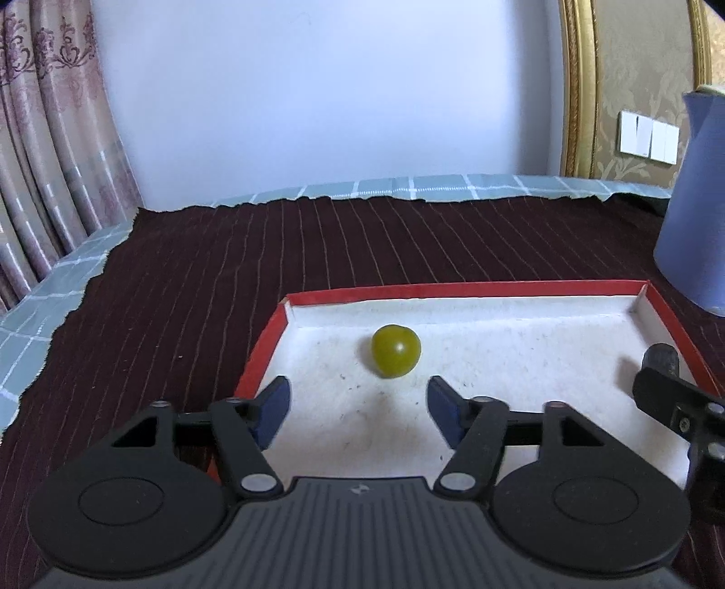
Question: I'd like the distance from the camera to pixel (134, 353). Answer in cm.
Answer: About 27.1 cm.

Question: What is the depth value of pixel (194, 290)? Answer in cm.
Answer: Roughly 33.9 cm from the viewpoint.

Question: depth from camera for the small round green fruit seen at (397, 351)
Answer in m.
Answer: 0.209 m, roughly.

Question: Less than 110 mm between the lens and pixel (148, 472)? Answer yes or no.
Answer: Yes.

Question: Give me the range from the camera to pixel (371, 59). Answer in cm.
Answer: The camera is 58.9 cm from pixel (371, 59).

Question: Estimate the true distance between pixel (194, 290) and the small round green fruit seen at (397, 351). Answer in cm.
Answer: Looks like 24.5 cm.

